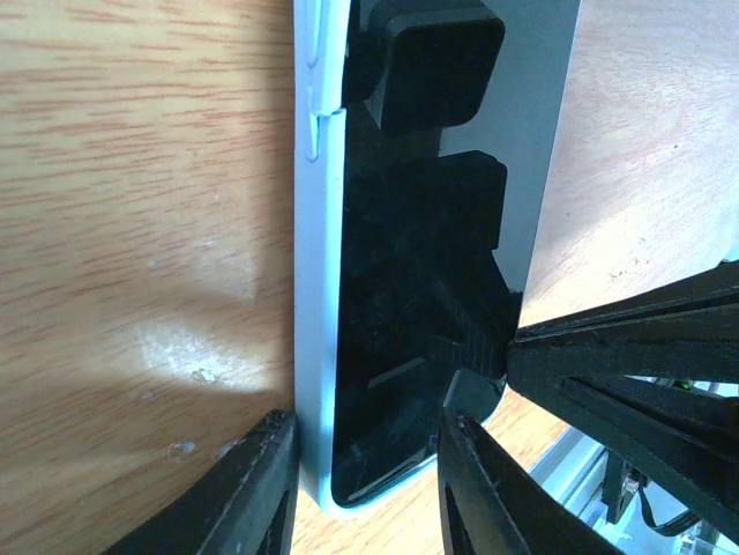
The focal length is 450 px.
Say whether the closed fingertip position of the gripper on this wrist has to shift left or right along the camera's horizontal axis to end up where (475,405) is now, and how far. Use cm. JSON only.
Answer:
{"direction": "right", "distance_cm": 3.1}

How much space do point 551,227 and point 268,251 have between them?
0.120 meters

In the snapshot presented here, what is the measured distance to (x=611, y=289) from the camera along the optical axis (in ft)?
0.757

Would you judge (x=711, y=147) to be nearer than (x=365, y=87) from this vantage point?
No

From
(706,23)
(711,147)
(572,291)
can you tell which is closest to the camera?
(572,291)

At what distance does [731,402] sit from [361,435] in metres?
0.111

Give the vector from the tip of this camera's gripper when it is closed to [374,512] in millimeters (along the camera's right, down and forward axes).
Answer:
(2, 34, 33)

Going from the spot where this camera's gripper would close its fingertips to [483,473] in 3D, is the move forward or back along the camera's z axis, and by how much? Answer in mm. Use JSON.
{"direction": "back", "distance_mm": 28}

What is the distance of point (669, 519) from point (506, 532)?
0.332 metres

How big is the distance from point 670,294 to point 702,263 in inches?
13.96

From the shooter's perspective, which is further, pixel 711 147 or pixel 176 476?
pixel 711 147

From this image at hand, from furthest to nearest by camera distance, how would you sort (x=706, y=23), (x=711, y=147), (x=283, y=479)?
(x=711, y=147)
(x=706, y=23)
(x=283, y=479)

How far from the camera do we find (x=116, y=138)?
0.209 ft

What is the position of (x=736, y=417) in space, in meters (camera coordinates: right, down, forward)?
(0.103, 0.040, 0.125)

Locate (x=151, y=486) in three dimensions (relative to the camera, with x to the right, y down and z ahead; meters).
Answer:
(-0.038, 0.037, 0.079)

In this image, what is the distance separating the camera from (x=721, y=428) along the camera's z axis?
12.1 cm

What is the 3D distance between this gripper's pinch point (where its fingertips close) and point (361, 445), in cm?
0.5

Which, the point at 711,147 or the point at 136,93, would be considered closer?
the point at 136,93

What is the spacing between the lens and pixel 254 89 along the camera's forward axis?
76mm

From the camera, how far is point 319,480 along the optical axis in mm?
94

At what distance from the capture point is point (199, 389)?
0.267ft

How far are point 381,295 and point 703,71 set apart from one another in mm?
287

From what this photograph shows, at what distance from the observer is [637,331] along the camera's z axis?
0.107m

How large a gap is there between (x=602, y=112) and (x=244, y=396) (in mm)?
170

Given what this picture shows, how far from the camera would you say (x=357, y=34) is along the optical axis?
0.069 m

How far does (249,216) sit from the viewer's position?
0.081 m

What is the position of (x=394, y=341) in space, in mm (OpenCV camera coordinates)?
(6, 15, 98)
